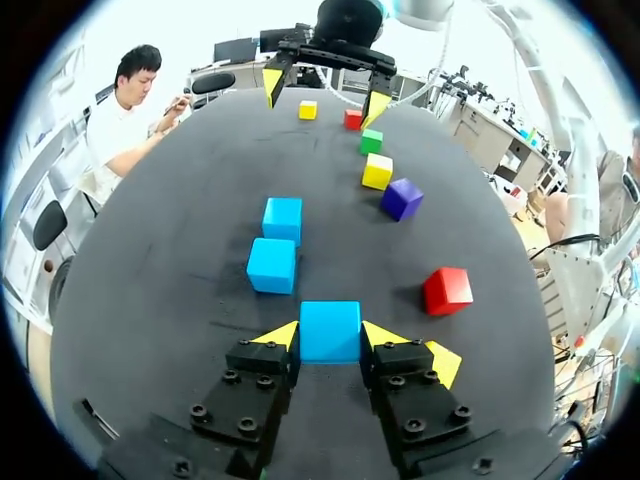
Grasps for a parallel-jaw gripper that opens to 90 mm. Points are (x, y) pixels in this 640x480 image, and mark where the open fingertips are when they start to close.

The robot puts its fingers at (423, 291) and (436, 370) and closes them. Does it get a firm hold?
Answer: No

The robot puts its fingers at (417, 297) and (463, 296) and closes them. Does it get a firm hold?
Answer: Yes

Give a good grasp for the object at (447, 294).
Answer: [[432, 263], [450, 333]]

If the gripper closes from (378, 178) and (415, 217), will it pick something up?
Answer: No

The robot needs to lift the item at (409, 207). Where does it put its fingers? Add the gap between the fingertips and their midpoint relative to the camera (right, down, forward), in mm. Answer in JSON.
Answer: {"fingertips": [[372, 187], [411, 232]], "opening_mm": 70, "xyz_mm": [65, -38, 215]}

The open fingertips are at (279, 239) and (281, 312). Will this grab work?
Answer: No

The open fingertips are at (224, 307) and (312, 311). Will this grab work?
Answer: No

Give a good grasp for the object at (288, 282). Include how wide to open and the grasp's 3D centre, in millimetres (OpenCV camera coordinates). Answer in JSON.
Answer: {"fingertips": [[242, 270], [307, 275]], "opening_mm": 53, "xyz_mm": [-43, 22, 159]}

